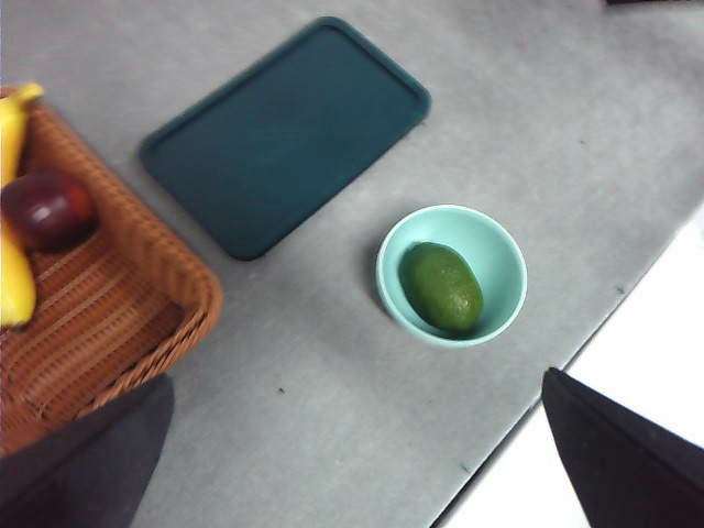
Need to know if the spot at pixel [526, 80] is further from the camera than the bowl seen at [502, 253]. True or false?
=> True.
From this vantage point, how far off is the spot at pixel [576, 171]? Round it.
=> The depth of the spot at pixel [576, 171] is 51 centimeters.
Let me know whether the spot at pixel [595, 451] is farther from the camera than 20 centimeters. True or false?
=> False.
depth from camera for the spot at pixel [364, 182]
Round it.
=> The camera sees the spot at pixel [364, 182] at a depth of 49 centimeters.
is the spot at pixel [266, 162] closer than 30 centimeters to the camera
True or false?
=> False.
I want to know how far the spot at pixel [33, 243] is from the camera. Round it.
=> The distance between the lens and the spot at pixel [33, 243] is 40 centimeters.
